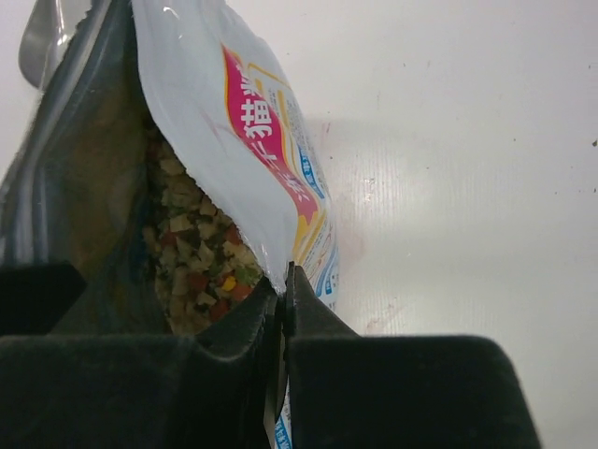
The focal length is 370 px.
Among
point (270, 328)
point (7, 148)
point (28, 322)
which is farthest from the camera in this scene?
point (7, 148)

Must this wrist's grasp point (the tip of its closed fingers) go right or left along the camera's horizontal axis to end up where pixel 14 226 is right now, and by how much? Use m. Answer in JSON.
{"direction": "left", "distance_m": 0.079}

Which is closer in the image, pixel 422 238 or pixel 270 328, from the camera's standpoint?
pixel 270 328

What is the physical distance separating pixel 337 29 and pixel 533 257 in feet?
1.16

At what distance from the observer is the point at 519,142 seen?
0.43 m

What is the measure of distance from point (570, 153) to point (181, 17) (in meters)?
0.47

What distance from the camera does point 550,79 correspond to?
42.9cm

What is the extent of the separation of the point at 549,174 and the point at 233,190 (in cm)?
44.5

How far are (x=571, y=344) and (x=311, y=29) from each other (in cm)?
48.3

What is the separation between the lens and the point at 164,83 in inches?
4.70

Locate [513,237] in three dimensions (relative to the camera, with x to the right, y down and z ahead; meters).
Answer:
(0.250, 0.013, 0.430)

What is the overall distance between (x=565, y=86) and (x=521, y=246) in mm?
197

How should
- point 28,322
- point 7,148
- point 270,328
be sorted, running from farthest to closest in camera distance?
point 7,148, point 28,322, point 270,328

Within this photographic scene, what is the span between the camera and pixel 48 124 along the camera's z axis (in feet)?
0.36

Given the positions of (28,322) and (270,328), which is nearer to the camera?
(270,328)

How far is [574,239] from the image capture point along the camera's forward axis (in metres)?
0.43

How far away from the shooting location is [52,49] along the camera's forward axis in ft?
1.33

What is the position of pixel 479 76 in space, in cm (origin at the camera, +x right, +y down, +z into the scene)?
(21.0, -17.6, 42.7)

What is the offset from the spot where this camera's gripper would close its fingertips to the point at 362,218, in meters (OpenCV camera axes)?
(0.076, -0.029, 0.276)

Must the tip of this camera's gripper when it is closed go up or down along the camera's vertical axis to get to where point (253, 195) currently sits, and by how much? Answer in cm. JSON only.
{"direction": "up", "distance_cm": 3.1}

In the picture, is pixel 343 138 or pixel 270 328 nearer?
pixel 270 328

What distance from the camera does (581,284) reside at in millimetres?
433

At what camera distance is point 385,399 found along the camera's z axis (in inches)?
1.20

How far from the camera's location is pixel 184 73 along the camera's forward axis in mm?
128

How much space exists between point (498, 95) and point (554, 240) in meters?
0.18

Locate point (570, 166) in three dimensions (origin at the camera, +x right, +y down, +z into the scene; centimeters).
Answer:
(32.0, -7.2, 43.1)

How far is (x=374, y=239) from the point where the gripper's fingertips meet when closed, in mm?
291
